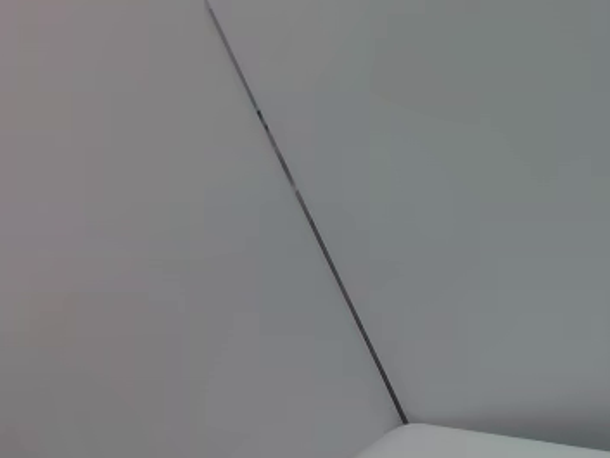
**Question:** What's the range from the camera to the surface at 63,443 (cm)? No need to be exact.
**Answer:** 89 centimeters

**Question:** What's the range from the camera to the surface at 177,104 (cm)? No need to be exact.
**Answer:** 95 centimeters

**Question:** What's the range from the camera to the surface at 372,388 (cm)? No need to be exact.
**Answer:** 103 centimeters

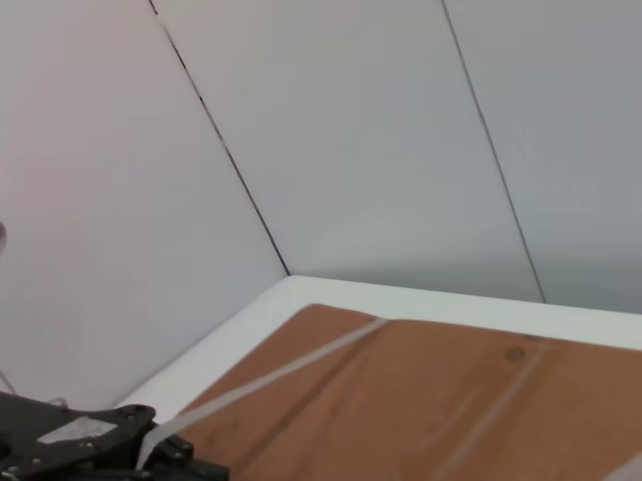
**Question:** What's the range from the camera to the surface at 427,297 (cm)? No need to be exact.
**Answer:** 73 centimeters

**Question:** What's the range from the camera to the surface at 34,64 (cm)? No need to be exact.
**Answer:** 78 centimeters

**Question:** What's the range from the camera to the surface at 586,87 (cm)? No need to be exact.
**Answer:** 55 centimeters

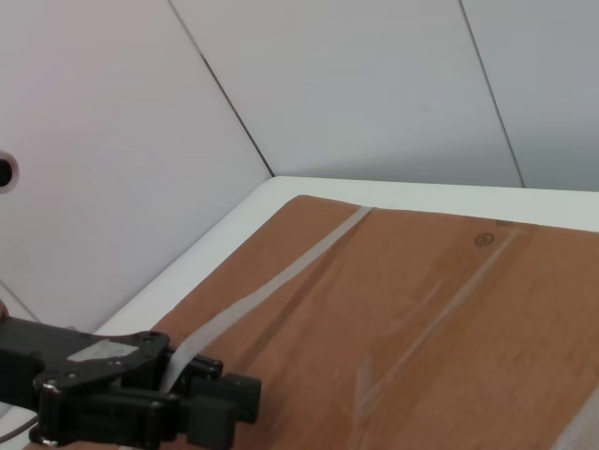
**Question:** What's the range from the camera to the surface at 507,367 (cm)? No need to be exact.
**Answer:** 36 centimeters

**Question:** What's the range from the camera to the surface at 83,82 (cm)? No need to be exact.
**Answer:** 79 centimeters

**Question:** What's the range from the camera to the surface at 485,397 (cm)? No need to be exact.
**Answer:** 35 centimeters

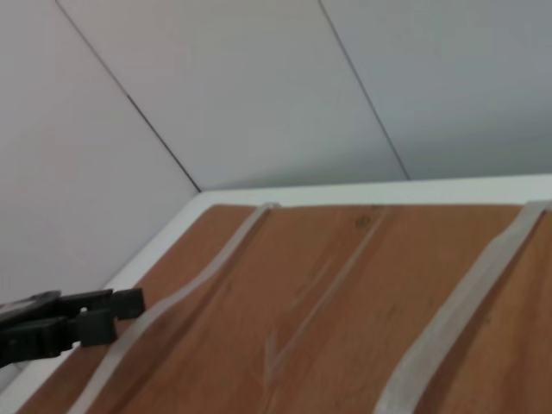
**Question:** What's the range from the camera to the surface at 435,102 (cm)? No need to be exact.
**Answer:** 61 centimeters

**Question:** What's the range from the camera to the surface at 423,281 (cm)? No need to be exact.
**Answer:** 41 centimeters

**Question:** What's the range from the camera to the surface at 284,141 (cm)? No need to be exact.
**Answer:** 79 centimeters

